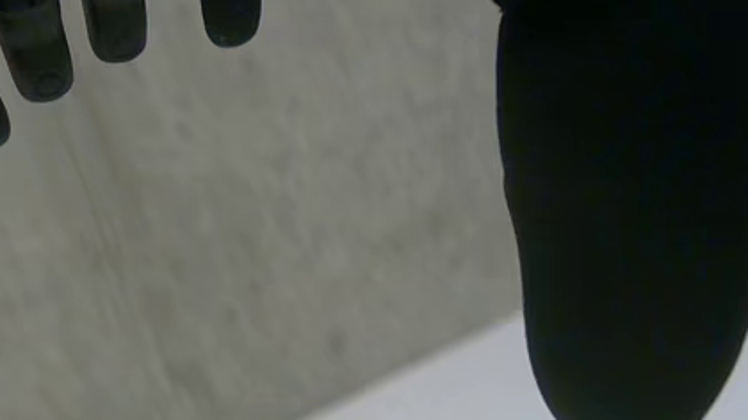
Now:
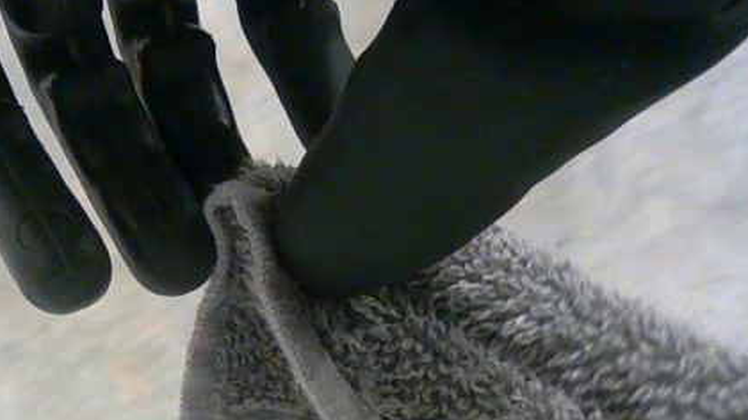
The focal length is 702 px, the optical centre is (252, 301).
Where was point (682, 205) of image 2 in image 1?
[358, 244]
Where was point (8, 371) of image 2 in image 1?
out of view
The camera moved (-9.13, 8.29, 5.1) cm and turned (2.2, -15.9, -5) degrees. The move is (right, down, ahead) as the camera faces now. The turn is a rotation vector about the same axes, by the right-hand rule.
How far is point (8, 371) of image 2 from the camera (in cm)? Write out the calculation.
Match in image 1: out of view, so can't triangulate
Estimated depth ≈ 61.9 cm
